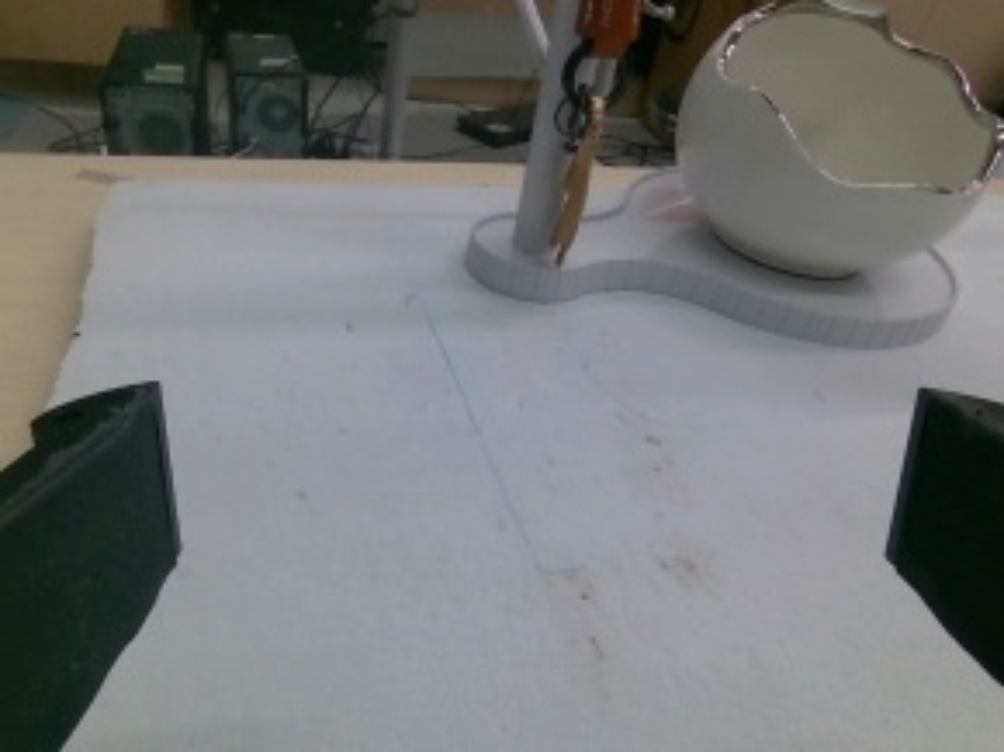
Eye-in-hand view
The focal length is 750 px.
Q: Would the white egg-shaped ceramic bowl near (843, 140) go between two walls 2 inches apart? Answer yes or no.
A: no
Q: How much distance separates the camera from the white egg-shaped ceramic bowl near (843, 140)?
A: Close to 15.1 inches.
